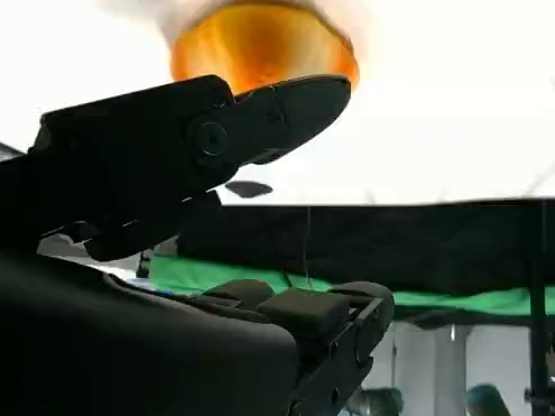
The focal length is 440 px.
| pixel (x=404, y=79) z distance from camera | 27.3 cm |
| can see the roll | YES |
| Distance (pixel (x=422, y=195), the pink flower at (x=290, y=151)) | Pink flower not visible |
